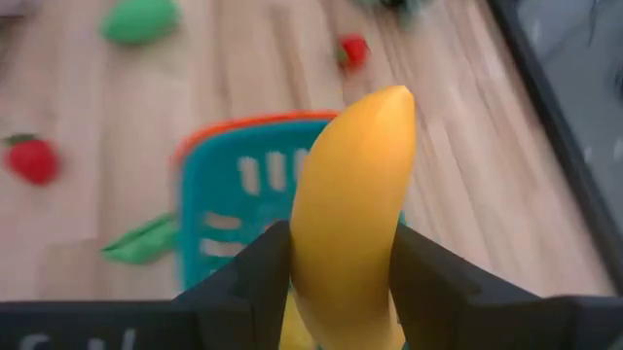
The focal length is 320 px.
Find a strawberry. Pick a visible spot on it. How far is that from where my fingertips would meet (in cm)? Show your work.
Where the fingertips would meet: at (339, 230), depth ≈ 10.9 cm
Strawberry: at (31, 159), depth ≈ 29.1 cm
Forward = object depth − fingertip depth = 29.1 − 10.9 = 18.2 cm
Right of the fingertips ≈ -26.9 cm
Down from the fingertips ≈ -3.4 cm
Total distance = √(forward² + right² + down²) = √(18.2² + (-26.9)² + (-3.4)²) = 32.7 cm
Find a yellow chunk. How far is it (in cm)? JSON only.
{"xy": [357, 165], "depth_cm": 8.4}
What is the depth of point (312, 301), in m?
0.10
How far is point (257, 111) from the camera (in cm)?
36.6
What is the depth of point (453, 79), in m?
0.41
